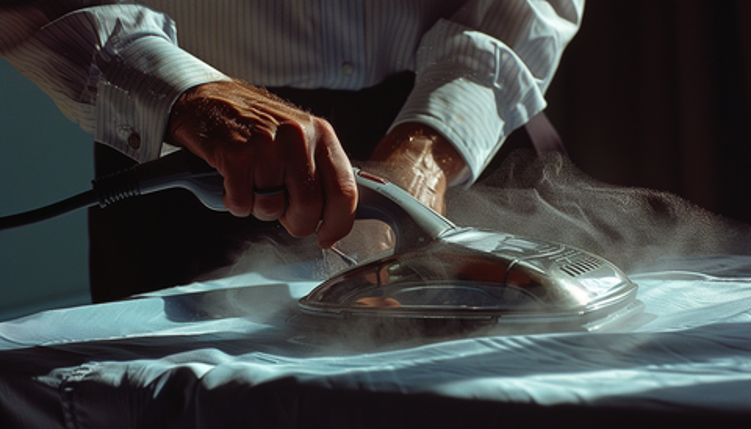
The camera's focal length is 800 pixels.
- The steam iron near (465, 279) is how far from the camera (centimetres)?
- It's roughly 51.7 centimetres from the lens.
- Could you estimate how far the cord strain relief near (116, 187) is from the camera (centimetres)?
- Depth: 58.2 centimetres.
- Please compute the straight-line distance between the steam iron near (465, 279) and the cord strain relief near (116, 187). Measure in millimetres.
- Approximately 261 millimetres.
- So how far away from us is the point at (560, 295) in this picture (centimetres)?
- I'd estimate 48.6 centimetres.
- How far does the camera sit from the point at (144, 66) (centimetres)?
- Depth: 68.0 centimetres.
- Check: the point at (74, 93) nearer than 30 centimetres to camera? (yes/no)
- no
